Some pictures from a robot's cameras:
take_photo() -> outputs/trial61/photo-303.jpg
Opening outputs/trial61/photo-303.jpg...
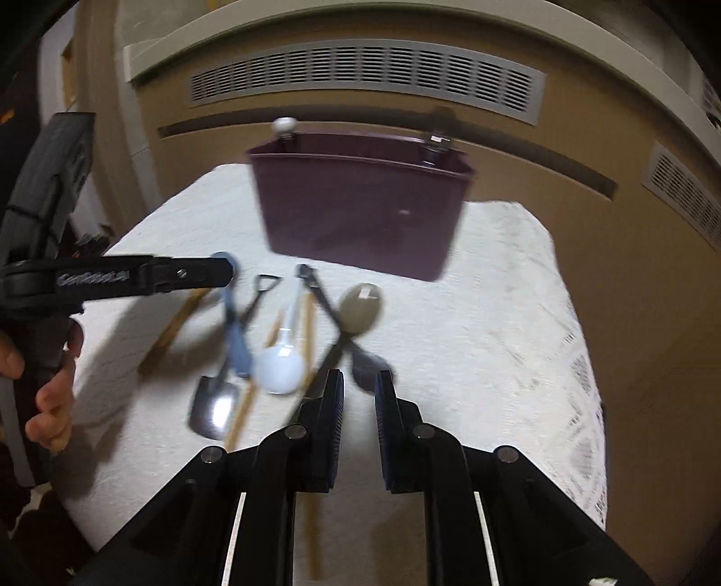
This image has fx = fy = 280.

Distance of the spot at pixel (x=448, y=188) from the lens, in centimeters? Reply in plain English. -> Its depth is about 17.6 centimetres.
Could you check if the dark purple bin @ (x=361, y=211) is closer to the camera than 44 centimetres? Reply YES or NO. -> YES
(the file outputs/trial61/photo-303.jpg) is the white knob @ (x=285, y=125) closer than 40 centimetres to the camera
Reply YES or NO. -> YES
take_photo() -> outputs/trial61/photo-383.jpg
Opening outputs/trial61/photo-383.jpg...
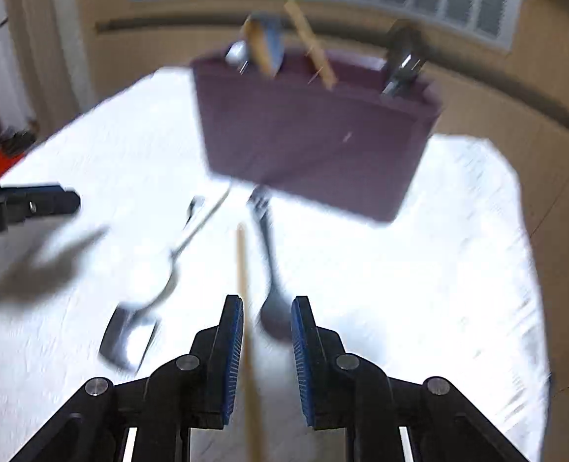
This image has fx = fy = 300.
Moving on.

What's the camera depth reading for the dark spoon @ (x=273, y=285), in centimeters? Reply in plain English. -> Approximately 19.5 centimetres.
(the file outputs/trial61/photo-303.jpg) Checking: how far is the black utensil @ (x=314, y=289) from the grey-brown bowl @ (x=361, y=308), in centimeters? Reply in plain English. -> 5.0 centimetres or so.
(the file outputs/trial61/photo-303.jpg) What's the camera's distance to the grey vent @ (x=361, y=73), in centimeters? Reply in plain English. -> Estimated at 27.2 centimetres.
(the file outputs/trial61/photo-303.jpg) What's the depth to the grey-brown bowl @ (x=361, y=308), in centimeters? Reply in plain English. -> About 20.9 centimetres from the camera.
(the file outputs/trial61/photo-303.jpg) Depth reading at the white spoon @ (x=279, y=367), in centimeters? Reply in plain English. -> Roughly 18.4 centimetres.
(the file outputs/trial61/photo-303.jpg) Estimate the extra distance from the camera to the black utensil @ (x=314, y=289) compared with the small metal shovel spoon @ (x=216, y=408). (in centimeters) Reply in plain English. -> Looks like 7.5 centimetres.
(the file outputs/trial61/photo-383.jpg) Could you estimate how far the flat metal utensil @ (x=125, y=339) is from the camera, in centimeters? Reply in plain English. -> I'd estimate 16.1 centimetres.
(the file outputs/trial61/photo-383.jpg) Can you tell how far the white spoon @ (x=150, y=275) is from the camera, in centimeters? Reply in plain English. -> Approximately 19.5 centimetres.
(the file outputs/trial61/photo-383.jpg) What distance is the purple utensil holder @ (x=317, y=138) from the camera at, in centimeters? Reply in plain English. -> Its depth is about 20.6 centimetres.
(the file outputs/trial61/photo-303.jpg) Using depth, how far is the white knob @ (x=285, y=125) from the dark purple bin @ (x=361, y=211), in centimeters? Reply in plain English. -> Straight line: 12.5 centimetres.
